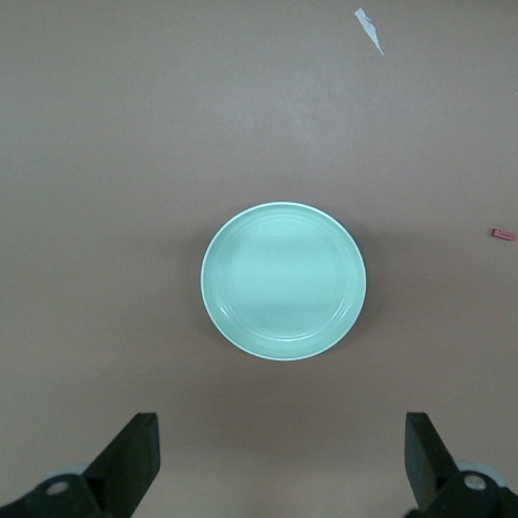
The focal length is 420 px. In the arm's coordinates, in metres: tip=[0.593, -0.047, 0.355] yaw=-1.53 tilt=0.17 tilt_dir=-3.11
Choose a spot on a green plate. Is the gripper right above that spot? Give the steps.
Green plate: at (283, 274)
Spot straight below the gripper: (301, 239)
Offset right in the image ≈ -0.024 m
Offset up in the image ≈ -0.043 m
Image right, in the arm's axes = (cos(yaw), sin(yaw)) = (cos(-1.53), sin(-1.53)) = (0.041, -0.999)
Image up, in the arm's axes = (-sin(yaw), cos(yaw)) = (0.999, 0.041)
Move = offset right × image right + offset up × image up = -0.024 × (0.041, -0.999) + (-0.043) × (0.999, 0.041) = (-0.044, 0.022) m
Target = tip + move = (0.593, -0.047) + (-0.044, 0.022) = (0.549, -0.025) m
Distance to move = √((-0.044)² + 0.022²) = 0.049 m
Lined up (within 0.02 m)? 0.049 ≥ 0.02, so no
